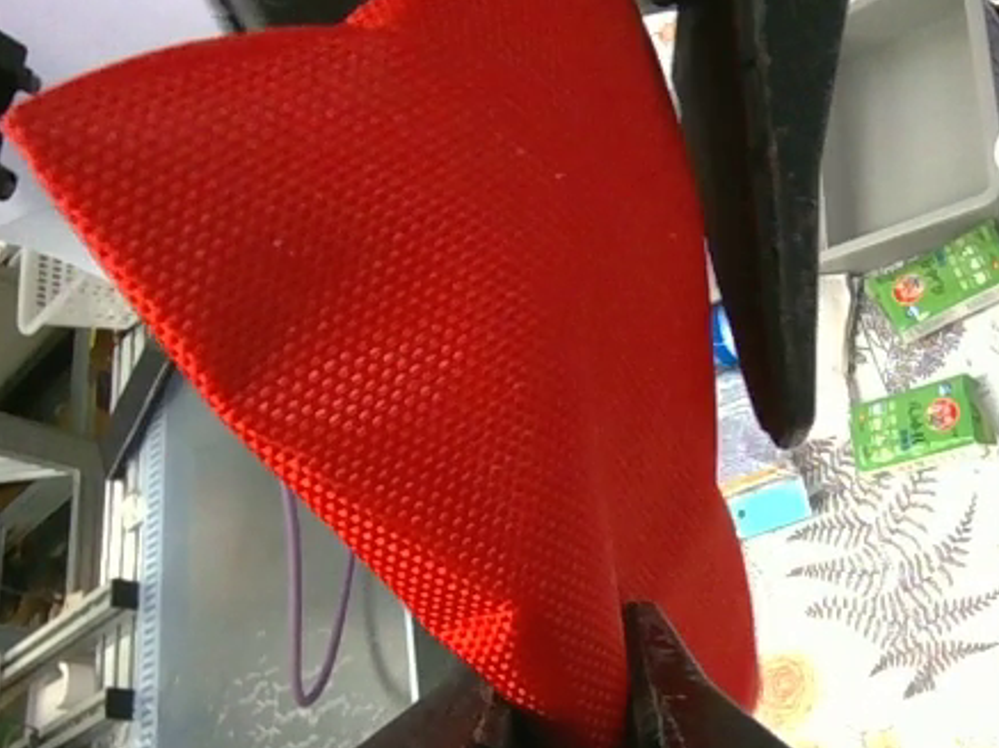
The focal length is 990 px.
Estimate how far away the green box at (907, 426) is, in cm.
44.2
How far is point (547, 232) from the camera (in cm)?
10.5
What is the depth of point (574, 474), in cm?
10.3
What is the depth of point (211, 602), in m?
0.85
